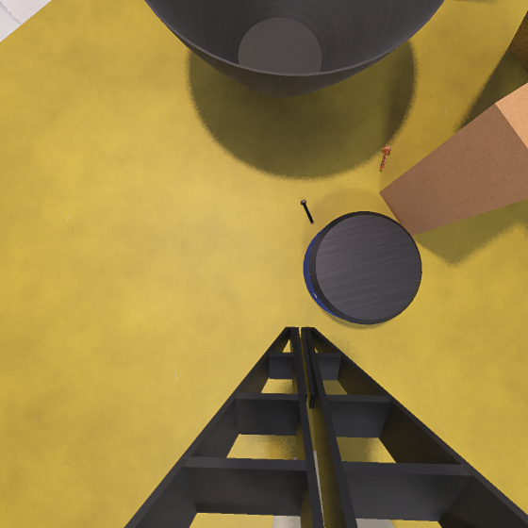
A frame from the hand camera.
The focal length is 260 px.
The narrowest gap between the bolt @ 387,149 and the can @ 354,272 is 0.05 metres.
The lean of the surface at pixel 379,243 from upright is 90°.
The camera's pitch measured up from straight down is 5°.
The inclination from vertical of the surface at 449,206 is 0°.
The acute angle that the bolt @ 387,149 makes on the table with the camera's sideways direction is 73°.
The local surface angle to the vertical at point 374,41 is 33°.
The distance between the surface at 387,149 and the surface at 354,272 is 0.12 metres.
